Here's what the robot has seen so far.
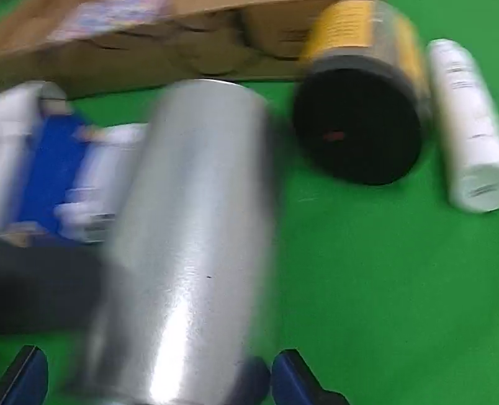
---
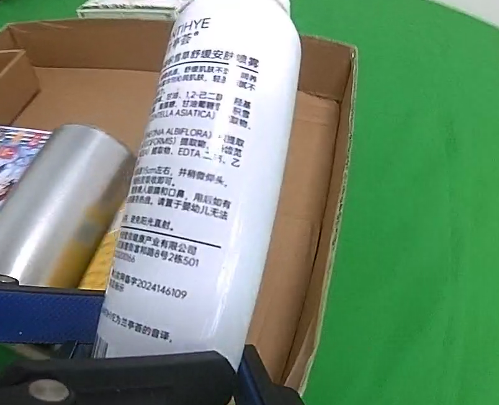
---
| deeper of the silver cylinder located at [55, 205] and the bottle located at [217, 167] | silver cylinder |
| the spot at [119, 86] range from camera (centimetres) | 41.9 |
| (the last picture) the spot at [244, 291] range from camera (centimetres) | 10.9 |
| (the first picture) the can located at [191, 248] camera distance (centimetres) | 13.3 |
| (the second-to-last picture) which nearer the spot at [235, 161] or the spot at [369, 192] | spot at [235, 161] |
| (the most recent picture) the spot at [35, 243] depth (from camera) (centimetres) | 19.5 |
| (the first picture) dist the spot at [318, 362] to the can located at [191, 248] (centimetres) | 9.7 |
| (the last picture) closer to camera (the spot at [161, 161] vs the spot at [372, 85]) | spot at [161, 161] |
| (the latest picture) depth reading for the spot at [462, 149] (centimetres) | 38.3 |
